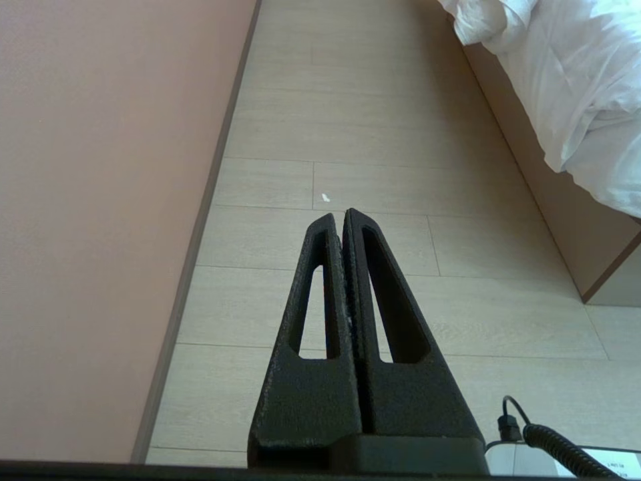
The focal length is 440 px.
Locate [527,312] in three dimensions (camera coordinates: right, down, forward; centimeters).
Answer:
(43.8, 15.4, 94.0)

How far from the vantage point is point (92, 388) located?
51.7 centimetres

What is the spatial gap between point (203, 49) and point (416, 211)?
2.129 feet

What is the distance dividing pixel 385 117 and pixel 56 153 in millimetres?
1129

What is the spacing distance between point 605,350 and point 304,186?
2.514 ft

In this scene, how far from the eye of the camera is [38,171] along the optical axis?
39.6 cm

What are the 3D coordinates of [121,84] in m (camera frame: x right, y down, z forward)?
(-0.268, -0.210, 0.575)

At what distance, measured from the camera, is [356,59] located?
1661 mm

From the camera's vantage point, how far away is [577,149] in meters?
0.717

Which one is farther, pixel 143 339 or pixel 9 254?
pixel 143 339

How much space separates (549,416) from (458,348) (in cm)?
19.1

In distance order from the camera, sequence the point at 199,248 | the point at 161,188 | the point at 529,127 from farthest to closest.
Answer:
the point at 529,127 → the point at 199,248 → the point at 161,188

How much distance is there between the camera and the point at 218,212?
1.078 metres

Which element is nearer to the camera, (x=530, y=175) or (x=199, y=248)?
(x=199, y=248)

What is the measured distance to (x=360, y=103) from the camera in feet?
4.760

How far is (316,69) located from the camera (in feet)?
5.201

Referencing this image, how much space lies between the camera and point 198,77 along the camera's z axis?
0.967 m

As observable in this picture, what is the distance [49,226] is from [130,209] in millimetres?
209

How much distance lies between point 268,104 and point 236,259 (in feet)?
2.134

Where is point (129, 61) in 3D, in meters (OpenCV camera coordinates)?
(-0.266, -0.248, 0.592)

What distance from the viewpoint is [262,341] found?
0.851 m

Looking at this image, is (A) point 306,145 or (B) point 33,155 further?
(A) point 306,145

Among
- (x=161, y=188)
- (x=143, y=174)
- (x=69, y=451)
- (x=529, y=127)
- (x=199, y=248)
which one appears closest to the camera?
(x=69, y=451)
